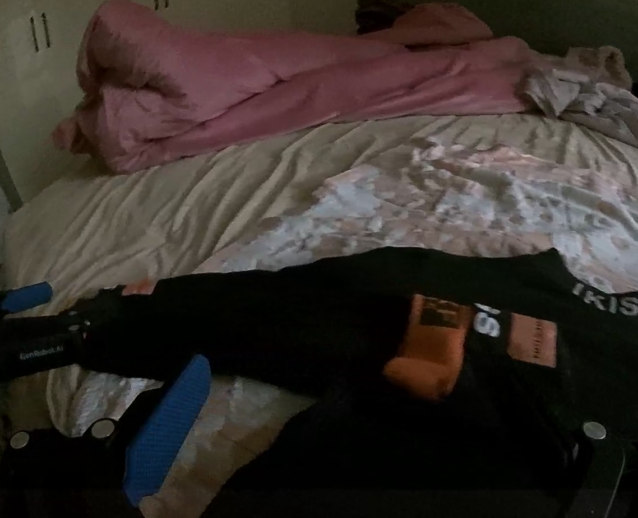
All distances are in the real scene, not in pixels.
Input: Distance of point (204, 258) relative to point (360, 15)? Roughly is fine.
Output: Close to 212 cm.
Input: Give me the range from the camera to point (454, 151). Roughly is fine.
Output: The camera is 54 cm from point (454, 151).
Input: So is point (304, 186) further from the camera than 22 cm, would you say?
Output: Yes.
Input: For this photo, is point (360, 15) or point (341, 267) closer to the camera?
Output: Point (341, 267).
